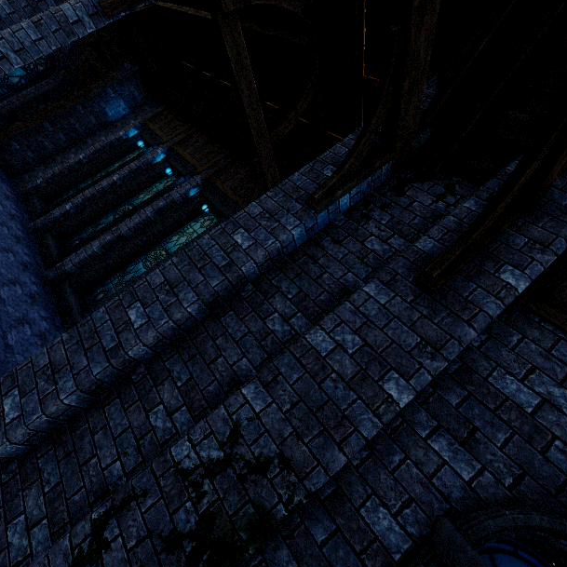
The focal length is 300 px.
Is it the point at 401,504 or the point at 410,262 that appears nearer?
the point at 401,504

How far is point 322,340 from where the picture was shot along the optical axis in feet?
8.96

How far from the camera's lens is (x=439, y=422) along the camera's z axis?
2451 millimetres

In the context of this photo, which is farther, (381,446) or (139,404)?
(139,404)

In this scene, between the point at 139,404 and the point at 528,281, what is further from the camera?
the point at 139,404

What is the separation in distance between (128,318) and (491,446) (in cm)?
360

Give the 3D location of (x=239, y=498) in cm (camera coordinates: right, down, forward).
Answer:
(-33, 160, 220)

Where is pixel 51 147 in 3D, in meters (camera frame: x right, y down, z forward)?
(-10.24, -6.00, 13.14)

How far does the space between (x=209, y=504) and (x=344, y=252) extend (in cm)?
276

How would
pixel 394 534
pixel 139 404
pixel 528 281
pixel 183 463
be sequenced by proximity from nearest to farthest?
1. pixel 394 534
2. pixel 183 463
3. pixel 528 281
4. pixel 139 404

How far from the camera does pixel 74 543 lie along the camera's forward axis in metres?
2.25

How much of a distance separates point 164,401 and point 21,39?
25.1 feet

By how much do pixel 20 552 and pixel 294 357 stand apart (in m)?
2.92

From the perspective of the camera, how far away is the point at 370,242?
3.57 m

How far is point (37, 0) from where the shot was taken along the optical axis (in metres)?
8.18

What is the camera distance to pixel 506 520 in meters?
1.86

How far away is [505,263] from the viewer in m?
2.78

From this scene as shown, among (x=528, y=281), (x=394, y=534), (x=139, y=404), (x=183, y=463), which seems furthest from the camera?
(x=139, y=404)

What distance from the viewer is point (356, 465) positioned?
2.40m

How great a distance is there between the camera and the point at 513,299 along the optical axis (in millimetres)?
2625

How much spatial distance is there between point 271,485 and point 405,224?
3050 millimetres

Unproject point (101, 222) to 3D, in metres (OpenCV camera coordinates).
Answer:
(-6.58, -2.22, 10.71)

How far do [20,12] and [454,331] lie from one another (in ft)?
42.2
